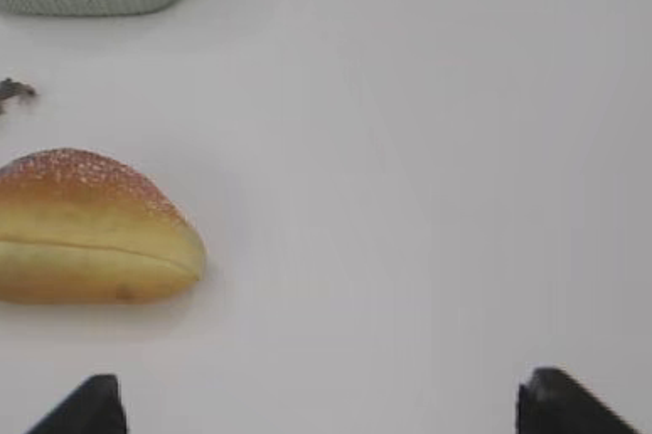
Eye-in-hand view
**Question:** left or right for the bread
**Answer:** Pretty sure it's left.

**Question:** how far is the bread in front of gripper along the direction its pointing
**Answer:** 21.3cm forward.

